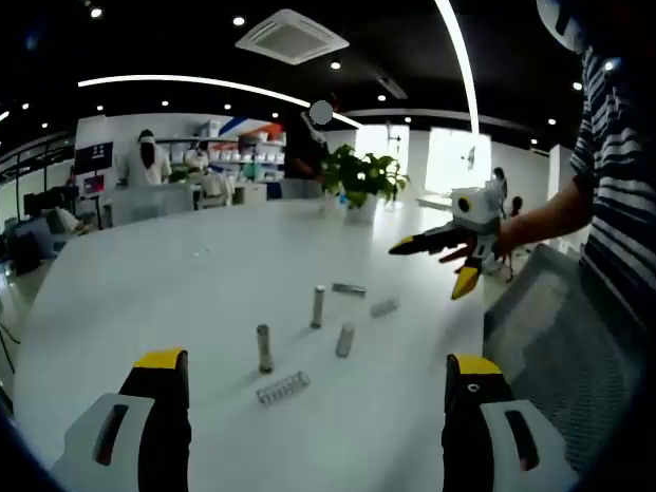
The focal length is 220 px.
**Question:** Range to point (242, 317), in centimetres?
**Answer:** 28.6

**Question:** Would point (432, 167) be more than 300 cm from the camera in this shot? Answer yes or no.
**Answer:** yes

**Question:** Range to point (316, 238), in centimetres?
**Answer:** 67.2

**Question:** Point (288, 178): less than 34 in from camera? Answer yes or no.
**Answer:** no

